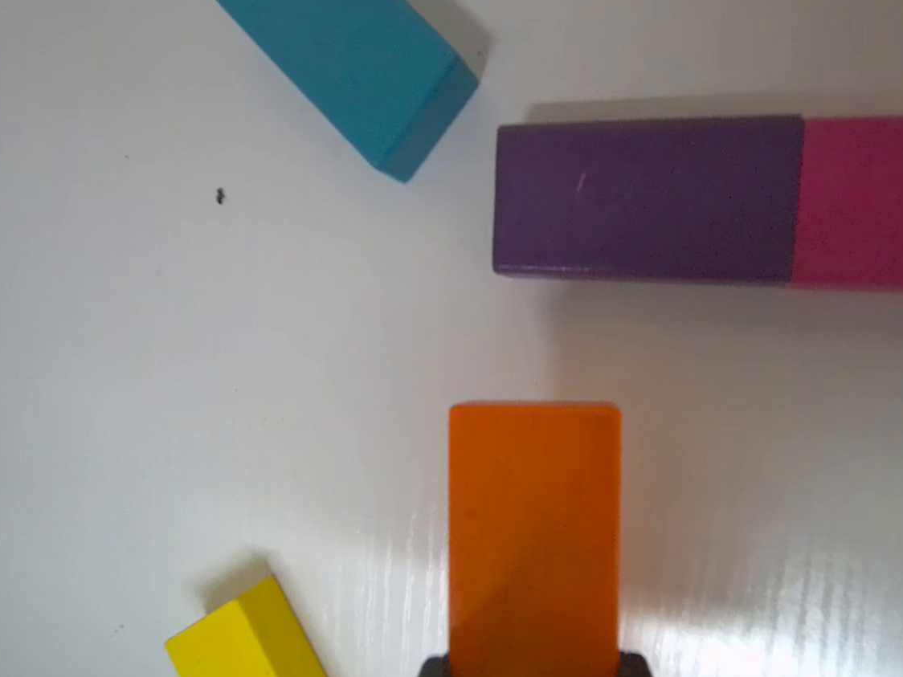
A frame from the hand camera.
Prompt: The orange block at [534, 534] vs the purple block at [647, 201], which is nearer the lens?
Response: orange block

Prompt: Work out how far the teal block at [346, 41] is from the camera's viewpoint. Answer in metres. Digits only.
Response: 0.124

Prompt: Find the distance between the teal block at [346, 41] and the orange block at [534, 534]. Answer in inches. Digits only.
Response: 4.4

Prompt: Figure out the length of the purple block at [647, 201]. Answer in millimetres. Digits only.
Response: 60

